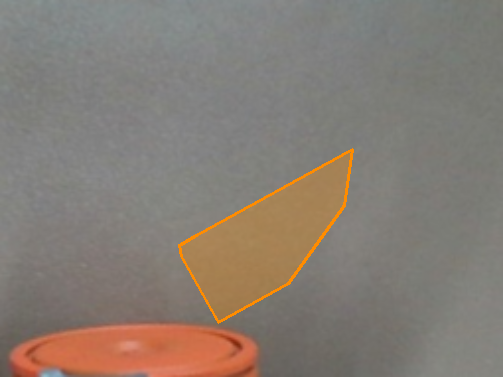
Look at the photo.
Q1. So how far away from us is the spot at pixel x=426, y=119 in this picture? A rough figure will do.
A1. 17cm

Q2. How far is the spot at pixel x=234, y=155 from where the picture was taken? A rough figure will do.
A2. 16cm

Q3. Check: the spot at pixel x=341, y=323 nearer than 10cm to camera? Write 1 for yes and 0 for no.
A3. 0

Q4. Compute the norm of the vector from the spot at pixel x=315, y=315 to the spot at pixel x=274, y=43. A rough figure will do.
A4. 6cm

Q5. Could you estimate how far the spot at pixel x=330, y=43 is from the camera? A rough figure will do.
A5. 16cm

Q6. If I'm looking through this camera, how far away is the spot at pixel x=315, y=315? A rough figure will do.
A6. 16cm

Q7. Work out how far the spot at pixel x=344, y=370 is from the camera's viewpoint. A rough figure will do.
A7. 16cm

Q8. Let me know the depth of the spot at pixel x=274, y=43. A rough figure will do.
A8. 16cm

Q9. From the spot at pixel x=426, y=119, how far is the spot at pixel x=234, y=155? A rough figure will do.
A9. 4cm

